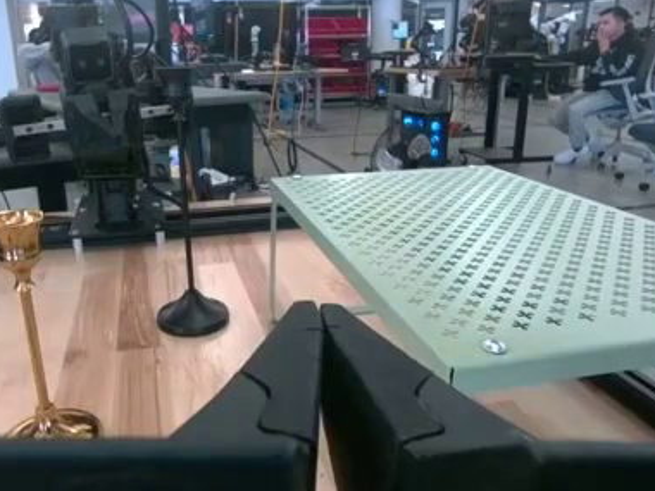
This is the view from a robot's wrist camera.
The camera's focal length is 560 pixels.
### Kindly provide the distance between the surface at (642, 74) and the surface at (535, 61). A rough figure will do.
Roughly 0.8 m

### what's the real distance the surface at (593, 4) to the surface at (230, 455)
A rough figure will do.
Roughly 5.1 m

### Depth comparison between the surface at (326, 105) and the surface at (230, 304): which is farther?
The surface at (326, 105)

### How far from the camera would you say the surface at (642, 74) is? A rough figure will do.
Roughly 4.3 m

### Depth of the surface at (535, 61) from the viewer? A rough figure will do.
Roughly 4.3 m

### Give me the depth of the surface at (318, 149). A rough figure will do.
Roughly 4.4 m

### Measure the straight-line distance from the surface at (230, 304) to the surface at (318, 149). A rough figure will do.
Roughly 3.9 m

